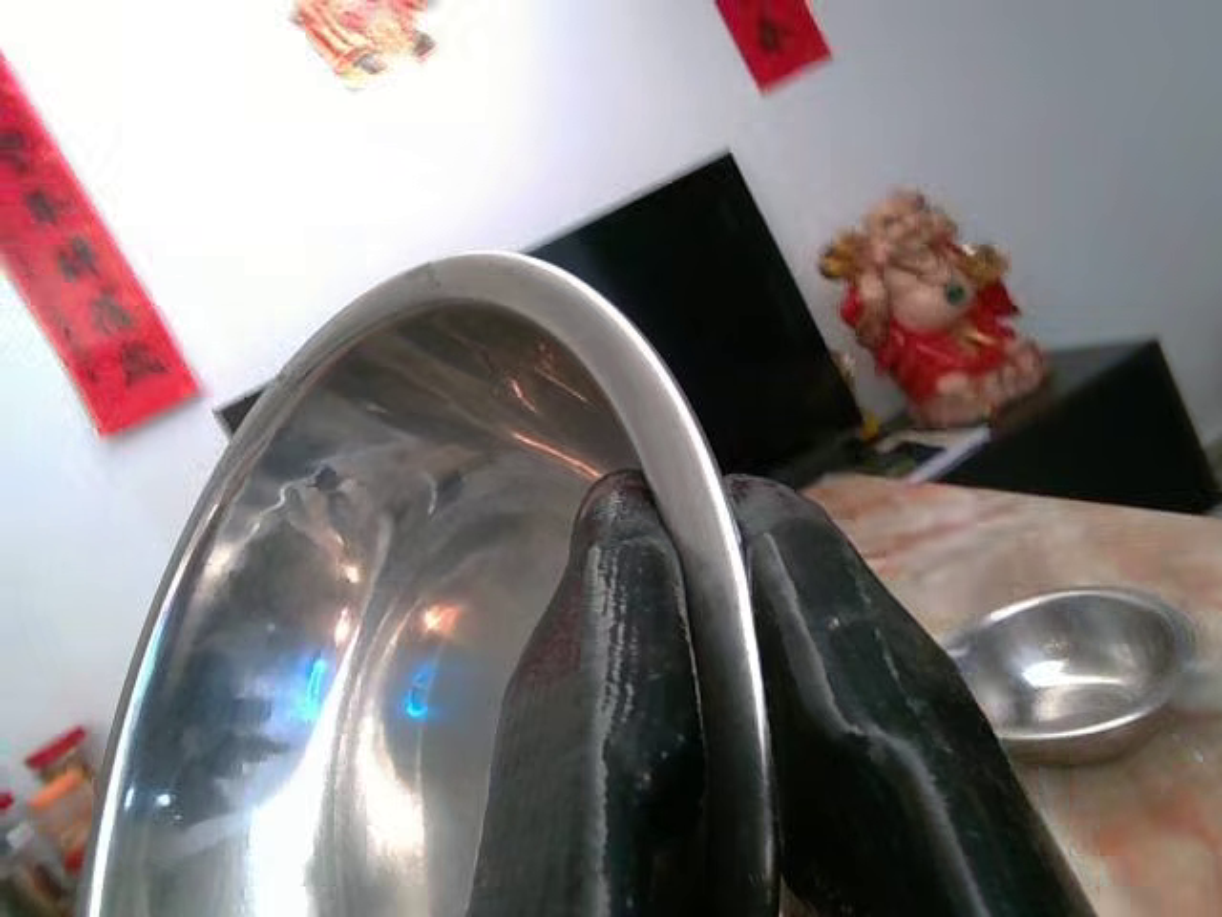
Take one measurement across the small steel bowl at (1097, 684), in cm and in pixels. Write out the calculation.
Real span ≈ 8.6 cm
Endpoints: (1044, 595), (1133, 744)
Apparent span = sqrt((1133 - 1044)^2 + (744 - 595)^2) = 174 px
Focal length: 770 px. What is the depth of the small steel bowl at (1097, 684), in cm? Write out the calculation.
Distance = focal length * real span / apparent span = 770 * 8.6 / 174 = 38.1 cm
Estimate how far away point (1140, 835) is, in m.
0.31
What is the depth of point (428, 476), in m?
0.16
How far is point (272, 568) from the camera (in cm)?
17.4
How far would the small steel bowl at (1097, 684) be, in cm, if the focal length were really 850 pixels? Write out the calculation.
Distance = focal length * real span / apparent span = 850 * 8.6 / 174 = 42.0 cm
